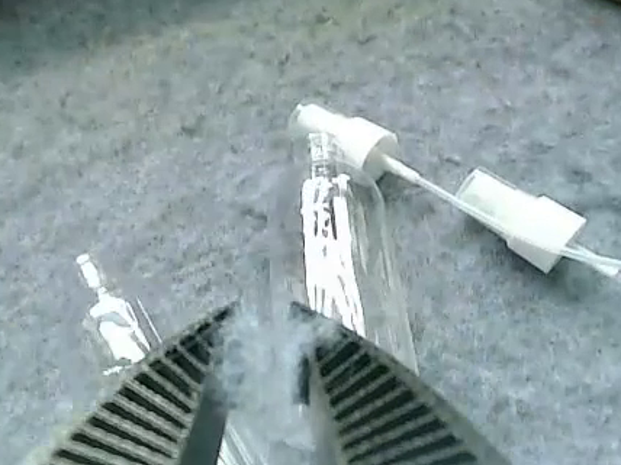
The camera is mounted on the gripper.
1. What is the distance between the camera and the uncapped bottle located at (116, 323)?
0.209 m
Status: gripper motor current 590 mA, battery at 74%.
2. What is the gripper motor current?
The gripper motor current is 590 mA.
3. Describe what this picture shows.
A gripper with two dark ribbed fingers is over a grey fuzzy surface where clear bottles lie beside two white spray or pump tops with thin tubes.
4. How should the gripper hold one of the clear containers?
Gently, around its body.
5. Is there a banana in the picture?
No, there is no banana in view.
